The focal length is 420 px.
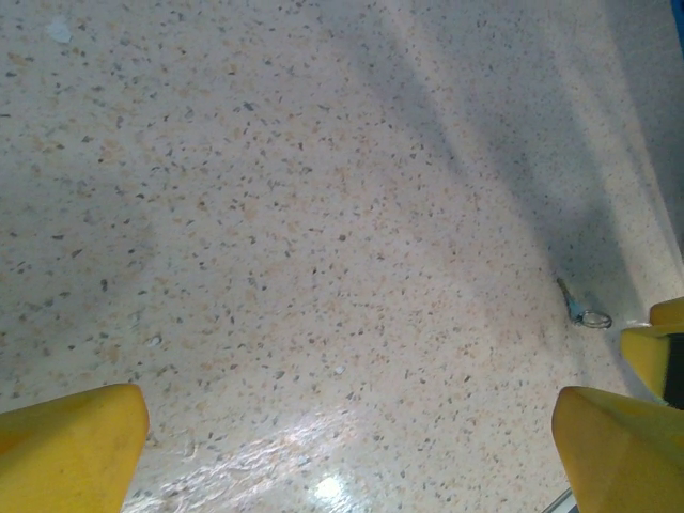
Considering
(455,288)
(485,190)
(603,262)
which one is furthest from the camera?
(603,262)

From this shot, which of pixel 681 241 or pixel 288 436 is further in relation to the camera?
pixel 681 241

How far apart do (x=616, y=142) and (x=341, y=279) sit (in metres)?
0.327

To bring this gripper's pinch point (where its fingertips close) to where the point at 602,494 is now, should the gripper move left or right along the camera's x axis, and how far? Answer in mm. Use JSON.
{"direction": "right", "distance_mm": 47}

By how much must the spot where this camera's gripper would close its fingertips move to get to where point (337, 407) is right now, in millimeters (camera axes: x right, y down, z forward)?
(-3, 35, 98)

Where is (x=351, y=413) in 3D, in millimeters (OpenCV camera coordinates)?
(4, 73, 194)

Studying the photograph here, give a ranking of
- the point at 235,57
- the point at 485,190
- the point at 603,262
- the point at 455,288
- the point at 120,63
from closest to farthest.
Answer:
the point at 120,63 → the point at 235,57 → the point at 455,288 → the point at 485,190 → the point at 603,262

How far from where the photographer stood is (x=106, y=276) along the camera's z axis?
5.86 inches

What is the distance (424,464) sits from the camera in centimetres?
21.2

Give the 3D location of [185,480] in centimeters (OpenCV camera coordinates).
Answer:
(-5.8, 8.3, 15.3)

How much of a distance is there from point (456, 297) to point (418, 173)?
75mm

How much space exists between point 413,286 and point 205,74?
14.4 centimetres

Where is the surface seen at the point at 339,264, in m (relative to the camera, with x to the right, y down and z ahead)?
(-0.001, 0.004, 0.202)

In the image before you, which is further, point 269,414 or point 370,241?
point 370,241

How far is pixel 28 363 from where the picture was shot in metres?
0.134

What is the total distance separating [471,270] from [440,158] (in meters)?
0.070

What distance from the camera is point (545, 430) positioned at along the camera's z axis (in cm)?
26.7

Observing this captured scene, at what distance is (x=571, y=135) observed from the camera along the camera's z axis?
33.6 centimetres

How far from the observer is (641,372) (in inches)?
9.04

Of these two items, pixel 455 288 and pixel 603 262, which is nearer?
pixel 455 288

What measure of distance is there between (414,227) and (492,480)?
0.152m

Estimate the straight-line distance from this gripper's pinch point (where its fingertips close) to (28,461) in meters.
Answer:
0.058

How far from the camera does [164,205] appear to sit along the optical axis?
163mm

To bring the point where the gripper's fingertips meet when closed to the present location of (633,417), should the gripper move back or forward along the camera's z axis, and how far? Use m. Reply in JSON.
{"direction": "back", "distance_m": 0.020}

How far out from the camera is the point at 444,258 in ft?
0.786

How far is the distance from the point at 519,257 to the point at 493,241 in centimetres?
2.8

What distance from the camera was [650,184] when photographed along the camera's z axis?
403mm
